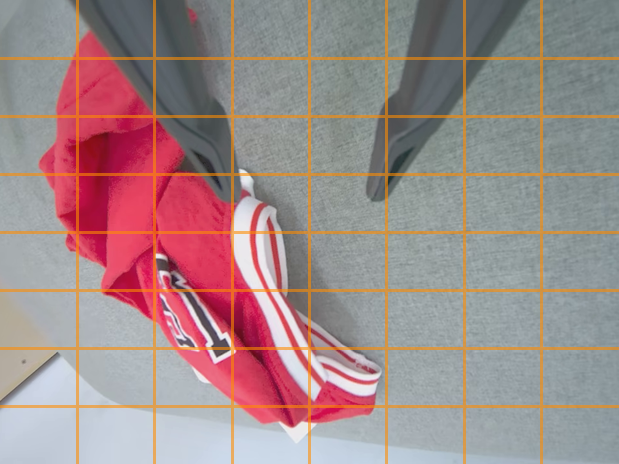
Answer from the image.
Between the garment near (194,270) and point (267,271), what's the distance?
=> around 41 millimeters
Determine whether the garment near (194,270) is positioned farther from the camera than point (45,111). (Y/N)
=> N
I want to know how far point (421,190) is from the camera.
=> around 153 millimeters
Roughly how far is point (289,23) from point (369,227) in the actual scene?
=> around 104 millimeters
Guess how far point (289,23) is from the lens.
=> around 139 millimeters
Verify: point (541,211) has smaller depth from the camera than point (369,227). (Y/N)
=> Y
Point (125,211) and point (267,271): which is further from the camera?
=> point (125,211)
